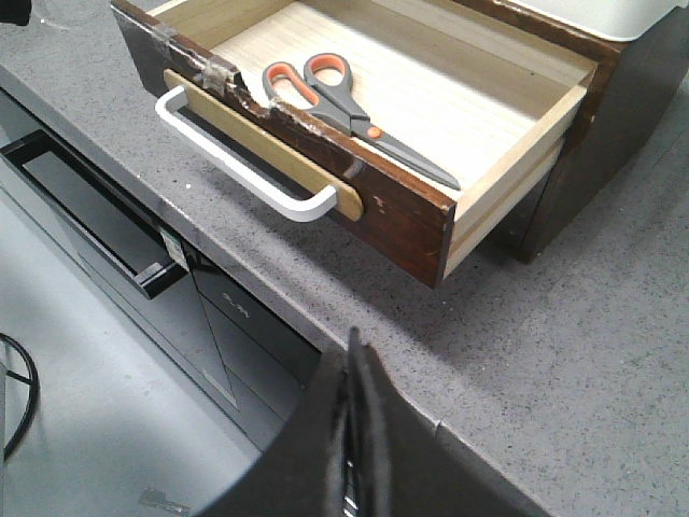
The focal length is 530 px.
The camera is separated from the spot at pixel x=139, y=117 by 24.2 inches.
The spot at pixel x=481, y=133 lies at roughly 15.9 inches from the camera.
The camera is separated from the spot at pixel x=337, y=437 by 3.2 inches.
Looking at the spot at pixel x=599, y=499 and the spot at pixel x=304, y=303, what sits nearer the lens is the spot at pixel x=599, y=499.
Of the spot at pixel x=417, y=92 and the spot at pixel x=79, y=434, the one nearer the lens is the spot at pixel x=417, y=92.
